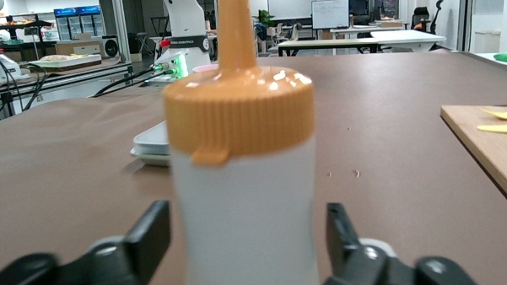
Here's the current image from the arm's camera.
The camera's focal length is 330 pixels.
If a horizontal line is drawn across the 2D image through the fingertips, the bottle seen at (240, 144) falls above it.
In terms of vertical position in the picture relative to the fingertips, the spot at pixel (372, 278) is further down.
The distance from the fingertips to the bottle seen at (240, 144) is 8.5 centimeters.
